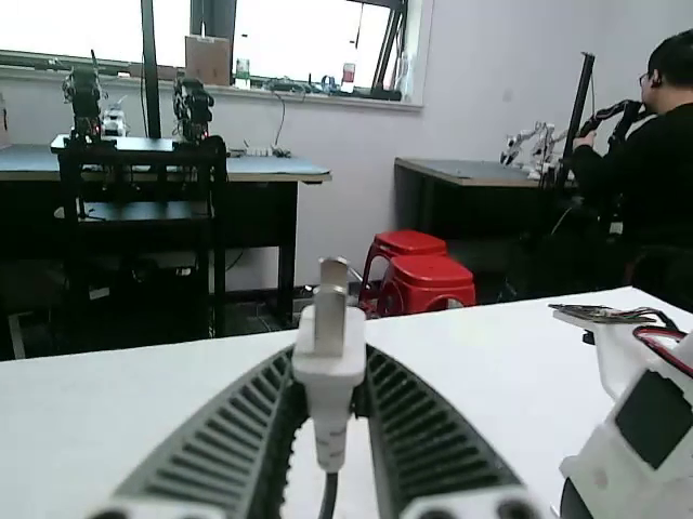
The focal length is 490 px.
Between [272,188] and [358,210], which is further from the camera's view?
[358,210]

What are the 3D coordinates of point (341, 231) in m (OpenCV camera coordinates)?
(0.022, -0.082, 1.866)

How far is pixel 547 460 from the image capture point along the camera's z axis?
0.315m

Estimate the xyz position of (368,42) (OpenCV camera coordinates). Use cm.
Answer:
(11.2, -71.5, 167.5)

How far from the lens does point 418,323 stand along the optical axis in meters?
0.463

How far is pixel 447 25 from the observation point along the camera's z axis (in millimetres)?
1717

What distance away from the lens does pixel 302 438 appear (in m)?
0.320

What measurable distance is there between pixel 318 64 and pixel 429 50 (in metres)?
0.399

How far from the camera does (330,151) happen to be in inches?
68.42

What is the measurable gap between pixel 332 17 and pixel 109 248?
104.6 cm

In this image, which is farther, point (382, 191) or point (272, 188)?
point (382, 191)

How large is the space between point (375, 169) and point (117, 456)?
1606mm

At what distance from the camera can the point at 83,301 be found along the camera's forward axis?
3.521 feet

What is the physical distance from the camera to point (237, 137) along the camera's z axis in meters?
1.615

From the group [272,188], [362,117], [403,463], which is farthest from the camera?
[362,117]

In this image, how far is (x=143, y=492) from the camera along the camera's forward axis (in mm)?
80

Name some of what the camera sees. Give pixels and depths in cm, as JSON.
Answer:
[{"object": "white two-prong plug", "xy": [325, 378], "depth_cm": 11.1}]

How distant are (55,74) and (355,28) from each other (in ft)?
3.017
